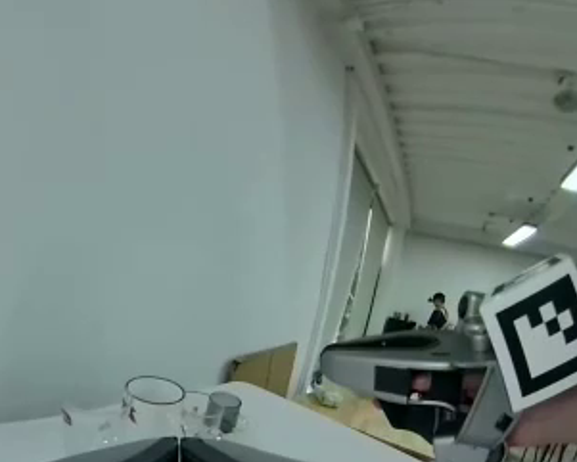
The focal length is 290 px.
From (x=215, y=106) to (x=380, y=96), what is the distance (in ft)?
6.11

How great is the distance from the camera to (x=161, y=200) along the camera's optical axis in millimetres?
614

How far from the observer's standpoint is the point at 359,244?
3360 mm

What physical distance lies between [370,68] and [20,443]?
2401 millimetres

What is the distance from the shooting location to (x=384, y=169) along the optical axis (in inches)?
133.79

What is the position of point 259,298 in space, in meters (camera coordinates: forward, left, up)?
(1.052, 0.097, -0.242)

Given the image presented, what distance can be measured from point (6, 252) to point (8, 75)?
295 mm

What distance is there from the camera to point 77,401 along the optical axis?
39.8 centimetres

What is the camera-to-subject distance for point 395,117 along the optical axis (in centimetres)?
278.7

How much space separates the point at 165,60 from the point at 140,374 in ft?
2.46

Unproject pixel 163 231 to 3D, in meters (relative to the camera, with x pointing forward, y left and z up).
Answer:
(0.621, 0.276, 0.008)

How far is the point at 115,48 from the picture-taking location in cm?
48.9

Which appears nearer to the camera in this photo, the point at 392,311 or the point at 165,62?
the point at 165,62

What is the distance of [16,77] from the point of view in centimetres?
31.9

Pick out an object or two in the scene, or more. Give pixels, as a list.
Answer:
- pale-rimmed cup [154,395]
- dark cup [221,413]

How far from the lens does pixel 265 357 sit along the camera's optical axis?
1097mm

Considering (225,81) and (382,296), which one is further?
(382,296)

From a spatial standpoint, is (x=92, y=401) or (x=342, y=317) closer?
(x=92, y=401)
